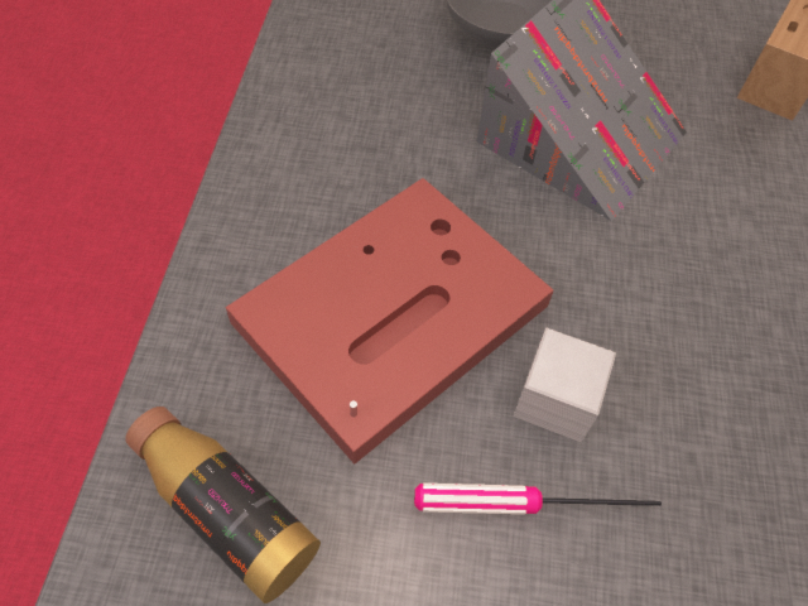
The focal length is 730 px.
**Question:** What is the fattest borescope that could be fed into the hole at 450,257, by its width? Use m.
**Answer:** 0.014 m

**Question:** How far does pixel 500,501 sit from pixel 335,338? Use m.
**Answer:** 0.146 m

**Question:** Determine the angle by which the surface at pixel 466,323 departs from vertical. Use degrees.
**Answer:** 90°

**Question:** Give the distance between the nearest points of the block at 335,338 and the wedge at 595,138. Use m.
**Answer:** 0.076 m

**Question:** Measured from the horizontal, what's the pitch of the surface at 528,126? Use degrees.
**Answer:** 90°

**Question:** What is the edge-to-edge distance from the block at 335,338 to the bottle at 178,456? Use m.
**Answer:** 0.050 m

